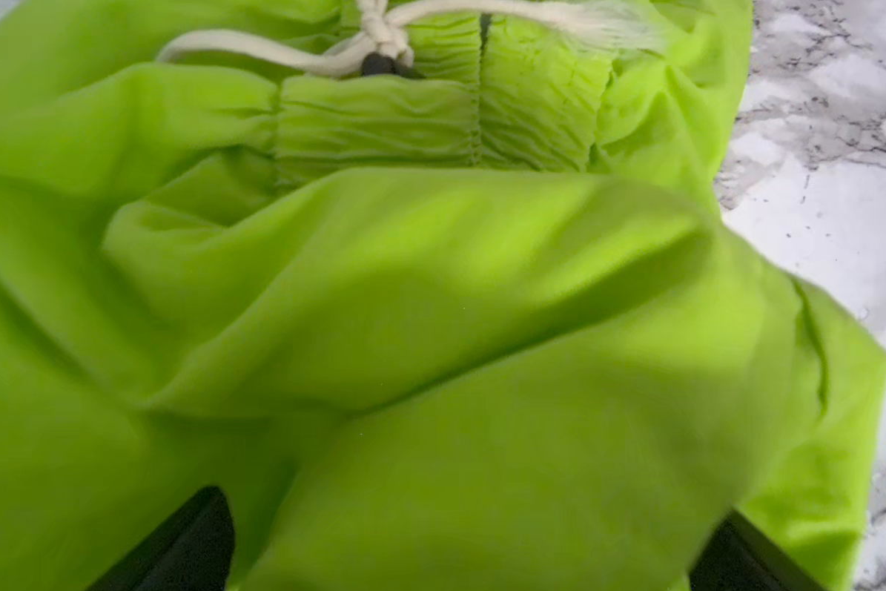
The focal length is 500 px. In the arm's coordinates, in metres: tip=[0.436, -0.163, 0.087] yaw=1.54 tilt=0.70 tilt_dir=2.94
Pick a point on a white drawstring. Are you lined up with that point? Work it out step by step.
White drawstring: pixel (600, 23)
Going straight down, the gripper lands at: (414, 440)
Error right in the picture: about 0.054 m
Error up in the picture: about 0.124 m
Picture right, in the arm's axes = (cos(yaw), sin(yaw)) = (cos(1.54), sin(1.54)) = (0.031, 1.000)
Picture up, in the arm's axes = (-sin(yaw), cos(yaw)) = (-1.000, 0.031)
Move = error right * picture right + error up * picture up = 0.054 * (0.031, 1.000) + 0.124 * (-1.000, 0.031) = (-0.122, 0.058) m
Target = tip + move = (0.436, -0.163) + (-0.122, 0.058) = (0.314, -0.105) m
Length of the move = sqrt((-0.122)^2 + 0.058^2) = 0.135 m
Lined up (within 0.02 m)? 0.135 >= 0.02, so no
